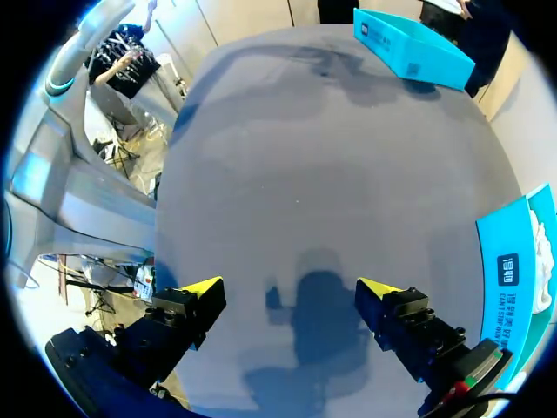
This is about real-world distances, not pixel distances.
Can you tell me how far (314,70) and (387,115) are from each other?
23.6 cm

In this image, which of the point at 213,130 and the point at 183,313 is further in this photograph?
the point at 213,130

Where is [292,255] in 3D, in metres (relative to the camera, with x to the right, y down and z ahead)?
(0.003, 0.060, 0.259)

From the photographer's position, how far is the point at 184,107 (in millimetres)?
419

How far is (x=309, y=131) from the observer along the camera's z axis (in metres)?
0.314

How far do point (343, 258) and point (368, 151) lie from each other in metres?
0.185

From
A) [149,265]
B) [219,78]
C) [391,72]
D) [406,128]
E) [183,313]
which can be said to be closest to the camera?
[183,313]

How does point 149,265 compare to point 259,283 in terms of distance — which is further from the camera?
point 149,265

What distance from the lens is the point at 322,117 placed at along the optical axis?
0.319 meters

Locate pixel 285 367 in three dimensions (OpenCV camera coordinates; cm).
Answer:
(-0.9, 23.9, 21.0)

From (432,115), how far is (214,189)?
50.8 cm

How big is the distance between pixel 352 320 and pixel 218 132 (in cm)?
43.4

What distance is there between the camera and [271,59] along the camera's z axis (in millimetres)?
421

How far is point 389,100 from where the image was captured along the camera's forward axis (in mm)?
312

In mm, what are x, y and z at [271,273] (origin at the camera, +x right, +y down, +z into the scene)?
(-29, 86, 257)

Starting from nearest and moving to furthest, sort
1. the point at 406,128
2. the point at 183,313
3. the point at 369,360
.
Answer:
1. the point at 183,313
2. the point at 369,360
3. the point at 406,128

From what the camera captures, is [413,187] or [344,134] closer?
[413,187]

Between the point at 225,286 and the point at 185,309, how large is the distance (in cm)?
21.8

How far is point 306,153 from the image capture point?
30.1 centimetres

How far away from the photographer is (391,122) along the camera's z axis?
29.5 cm

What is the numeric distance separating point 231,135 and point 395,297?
1.245ft

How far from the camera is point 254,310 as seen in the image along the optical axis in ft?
0.802

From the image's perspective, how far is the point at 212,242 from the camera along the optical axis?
28.4 centimetres
